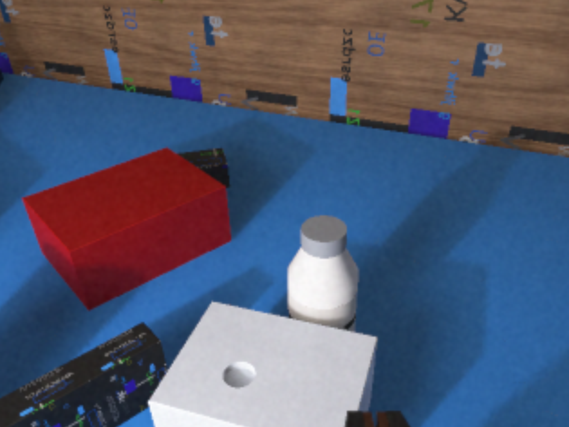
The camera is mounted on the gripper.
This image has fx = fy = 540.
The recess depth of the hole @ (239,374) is 0.006 m.
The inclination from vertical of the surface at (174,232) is 0°.
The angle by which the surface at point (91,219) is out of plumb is 90°.
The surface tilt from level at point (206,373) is 0°.
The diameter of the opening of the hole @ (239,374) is 0.019 m.
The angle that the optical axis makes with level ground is 34°.
